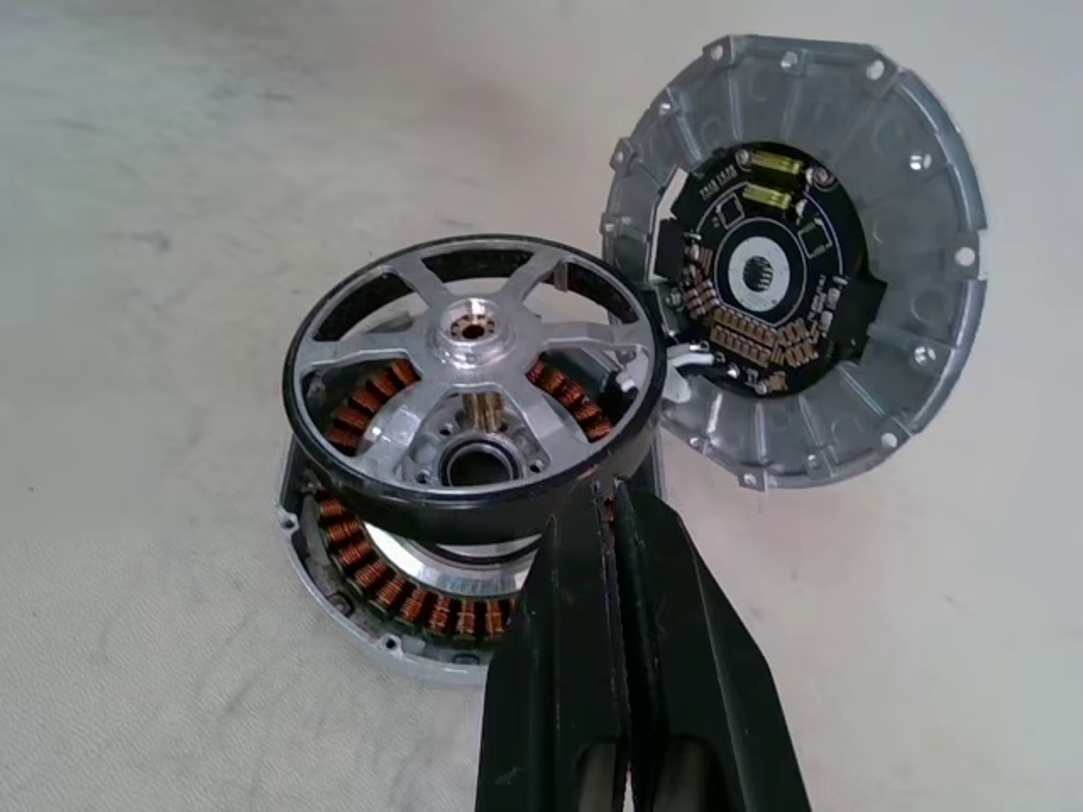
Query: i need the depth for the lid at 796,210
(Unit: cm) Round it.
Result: about 13 cm
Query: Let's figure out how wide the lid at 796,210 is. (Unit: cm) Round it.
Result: about 7 cm
